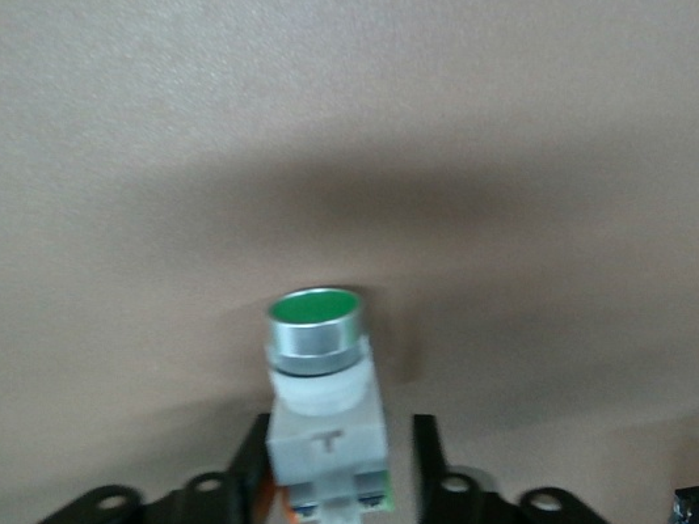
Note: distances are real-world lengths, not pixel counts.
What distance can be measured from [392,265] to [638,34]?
0.09 m

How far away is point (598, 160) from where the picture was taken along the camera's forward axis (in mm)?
144

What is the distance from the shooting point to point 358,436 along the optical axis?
0.13 m

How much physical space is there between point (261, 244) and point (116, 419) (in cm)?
7.7

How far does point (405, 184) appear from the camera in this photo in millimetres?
144

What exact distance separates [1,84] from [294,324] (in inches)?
3.79

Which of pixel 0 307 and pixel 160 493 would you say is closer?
pixel 0 307

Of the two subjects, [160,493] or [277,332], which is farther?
[160,493]

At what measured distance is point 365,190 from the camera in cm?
14.3

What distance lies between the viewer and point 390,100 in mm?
137

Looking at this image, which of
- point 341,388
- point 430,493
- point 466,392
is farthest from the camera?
point 466,392

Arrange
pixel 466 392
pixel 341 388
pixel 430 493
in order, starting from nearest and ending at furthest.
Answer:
1. pixel 430 493
2. pixel 341 388
3. pixel 466 392

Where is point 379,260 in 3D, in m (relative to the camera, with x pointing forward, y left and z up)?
(0.149, -0.009, 0.001)

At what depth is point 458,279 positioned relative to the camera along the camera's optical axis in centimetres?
15.3

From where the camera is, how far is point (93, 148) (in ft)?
0.45

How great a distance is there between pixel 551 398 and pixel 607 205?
0.07 meters

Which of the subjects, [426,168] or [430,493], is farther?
[426,168]

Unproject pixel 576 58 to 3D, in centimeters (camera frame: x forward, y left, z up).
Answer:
(13.5, -6.2, 5.6)

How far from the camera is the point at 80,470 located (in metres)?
0.17

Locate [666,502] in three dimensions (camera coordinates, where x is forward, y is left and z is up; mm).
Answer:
(188, -121, -92)

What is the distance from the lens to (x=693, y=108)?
0.458 ft

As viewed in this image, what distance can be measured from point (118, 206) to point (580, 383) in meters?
0.15
